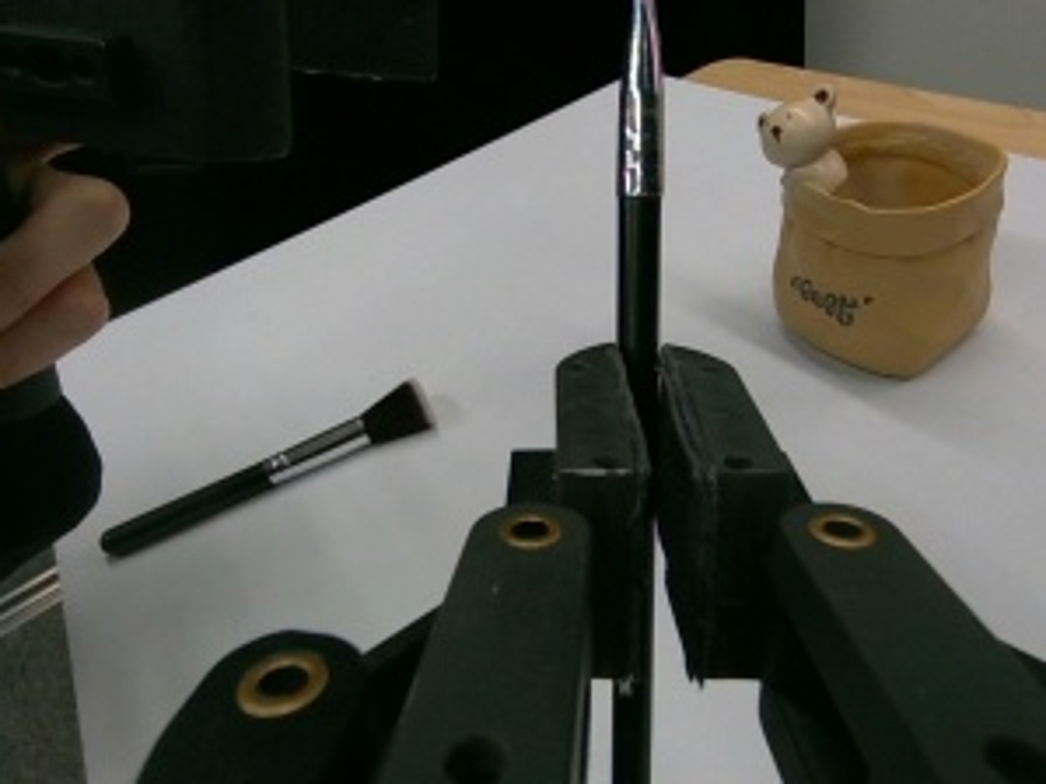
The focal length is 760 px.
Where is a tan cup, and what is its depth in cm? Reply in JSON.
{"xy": [886, 243], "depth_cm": 26.3}
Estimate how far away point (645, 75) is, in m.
0.082
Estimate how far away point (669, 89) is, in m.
0.601
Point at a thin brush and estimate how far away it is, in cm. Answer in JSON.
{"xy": [397, 418], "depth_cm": 33.7}
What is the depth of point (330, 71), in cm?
18.9
